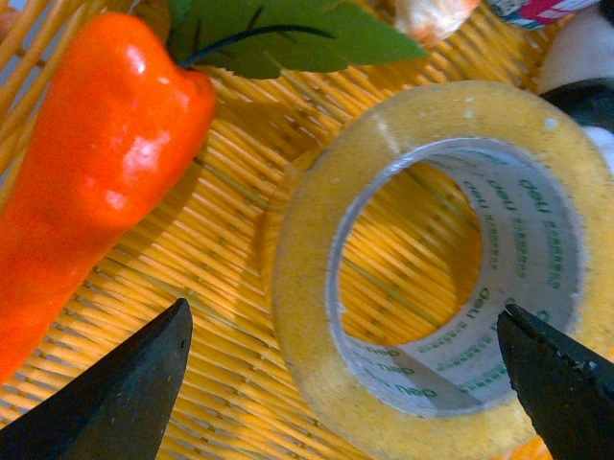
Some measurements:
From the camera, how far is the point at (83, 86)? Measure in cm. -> 8.9 cm.
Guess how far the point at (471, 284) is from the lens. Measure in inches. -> 6.4 in.
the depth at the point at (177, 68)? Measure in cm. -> 9.6 cm.
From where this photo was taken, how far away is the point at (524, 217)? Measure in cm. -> 12.9 cm.
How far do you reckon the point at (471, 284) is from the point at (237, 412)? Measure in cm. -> 11.0 cm.
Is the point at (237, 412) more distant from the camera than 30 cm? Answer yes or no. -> No.
